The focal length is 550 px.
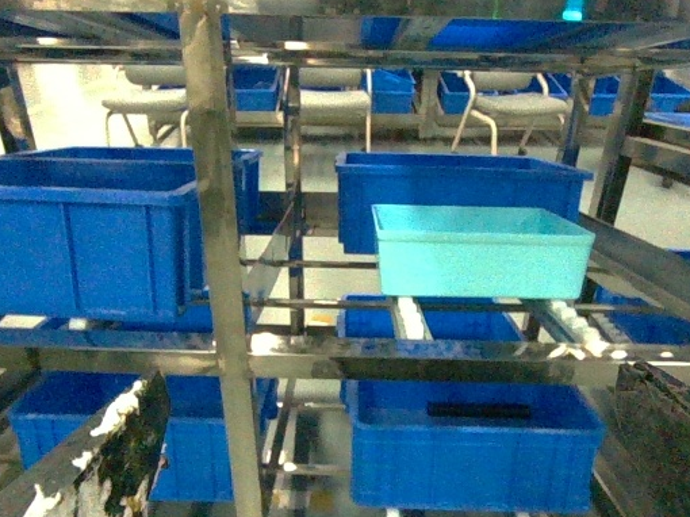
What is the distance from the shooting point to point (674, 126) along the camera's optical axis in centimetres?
113.4

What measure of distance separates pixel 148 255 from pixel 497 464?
0.666 meters

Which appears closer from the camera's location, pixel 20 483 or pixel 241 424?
pixel 20 483

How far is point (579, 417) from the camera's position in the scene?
1.003m

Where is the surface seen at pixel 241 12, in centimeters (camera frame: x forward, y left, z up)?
(49.9, 9.4, 22.3)

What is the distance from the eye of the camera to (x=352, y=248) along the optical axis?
1.080 meters

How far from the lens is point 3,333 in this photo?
0.711 m

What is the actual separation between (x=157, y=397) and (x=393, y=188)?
0.969 meters

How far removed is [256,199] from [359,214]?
0.376 metres

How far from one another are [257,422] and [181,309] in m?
0.186

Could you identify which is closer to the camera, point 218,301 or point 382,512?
point 218,301

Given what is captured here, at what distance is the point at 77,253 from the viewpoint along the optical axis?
0.688 m

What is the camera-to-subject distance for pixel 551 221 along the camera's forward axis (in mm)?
971

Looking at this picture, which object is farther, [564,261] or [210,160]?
[564,261]

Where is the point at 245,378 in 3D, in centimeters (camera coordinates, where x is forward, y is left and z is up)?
(68.5, 12.5, -15.0)

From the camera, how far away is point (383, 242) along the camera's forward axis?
2.653ft

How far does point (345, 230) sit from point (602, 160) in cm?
68.6

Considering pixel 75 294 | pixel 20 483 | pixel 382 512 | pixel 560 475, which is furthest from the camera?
pixel 382 512

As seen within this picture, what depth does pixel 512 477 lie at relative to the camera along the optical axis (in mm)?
938

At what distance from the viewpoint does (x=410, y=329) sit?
73.5cm

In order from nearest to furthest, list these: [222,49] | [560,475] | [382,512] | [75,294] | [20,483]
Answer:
[20,483], [222,49], [75,294], [560,475], [382,512]

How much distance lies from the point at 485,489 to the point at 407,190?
1.829 feet

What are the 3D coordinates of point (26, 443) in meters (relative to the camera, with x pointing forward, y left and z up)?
(0.925, 0.540, -0.314)
